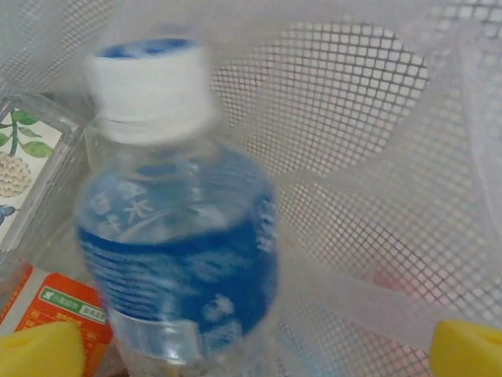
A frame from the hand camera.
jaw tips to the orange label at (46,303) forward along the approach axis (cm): 8.0
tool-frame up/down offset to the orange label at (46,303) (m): down by 0.059
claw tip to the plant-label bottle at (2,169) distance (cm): 17.7
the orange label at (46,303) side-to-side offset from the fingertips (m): left by 0.103
